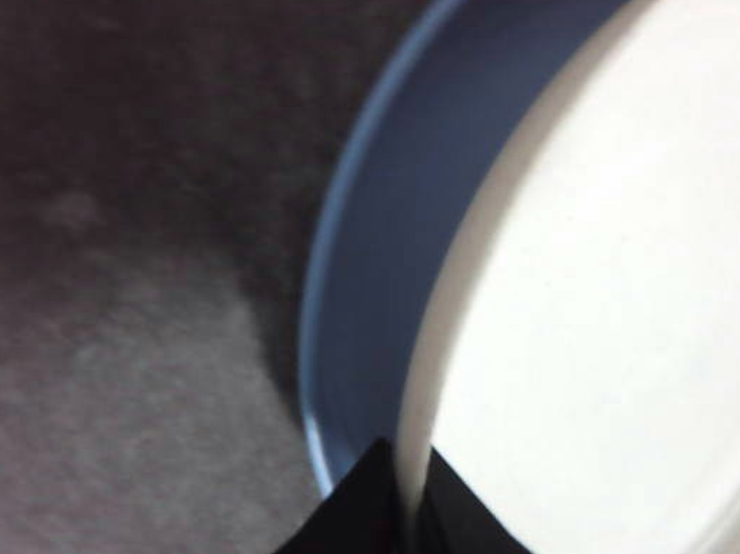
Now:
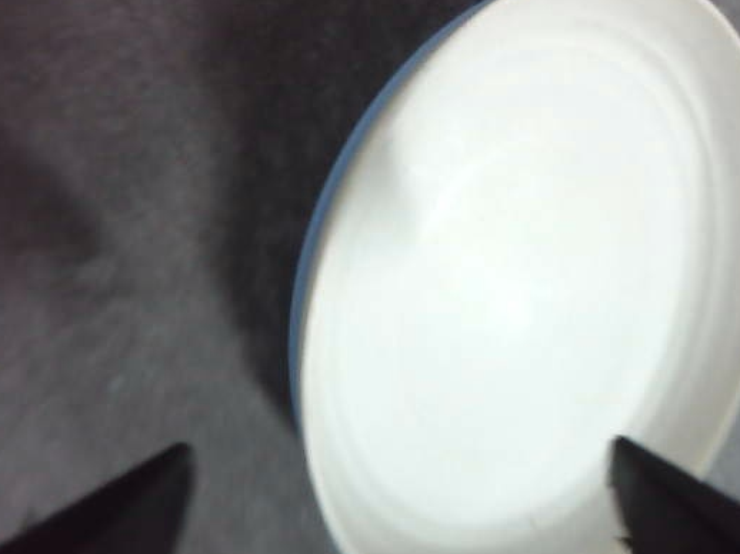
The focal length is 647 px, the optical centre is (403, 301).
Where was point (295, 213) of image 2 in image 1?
[318, 160]
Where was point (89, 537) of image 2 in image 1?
on the gripper
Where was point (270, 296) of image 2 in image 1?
[282, 260]
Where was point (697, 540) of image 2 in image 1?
on the gripper
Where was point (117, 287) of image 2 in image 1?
[94, 233]
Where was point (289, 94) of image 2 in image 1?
[322, 10]
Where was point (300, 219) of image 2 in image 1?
[324, 168]
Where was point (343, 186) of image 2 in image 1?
moved
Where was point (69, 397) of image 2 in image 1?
[24, 367]
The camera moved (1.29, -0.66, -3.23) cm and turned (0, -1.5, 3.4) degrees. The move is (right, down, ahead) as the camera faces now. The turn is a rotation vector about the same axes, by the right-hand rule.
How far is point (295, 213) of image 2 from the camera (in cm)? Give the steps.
In image 1: (318, 160)
Lens distortion: small
With the camera's turn undone = (318, 160) rotated by (0, 1.5, -3.4) degrees = (327, 165)
Disparity in y = 165 − 213 = -48 px
Pixels from centre = 165 − 301 = -136 px
Depth = (focal length × move down − pixels from centre × move ahead) ÷ disparity = (647 × (-0.66) − (-136) × (-3.23)) ÷ (-48) = (-427.02 − 439.28) ÷ (-48) = -866.3 ÷ (-48) = 18.0 cm
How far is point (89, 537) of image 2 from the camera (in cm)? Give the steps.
In image 1: it moves with the camera, so can't triangulate
Estimated depth ≈ 8.9 cm
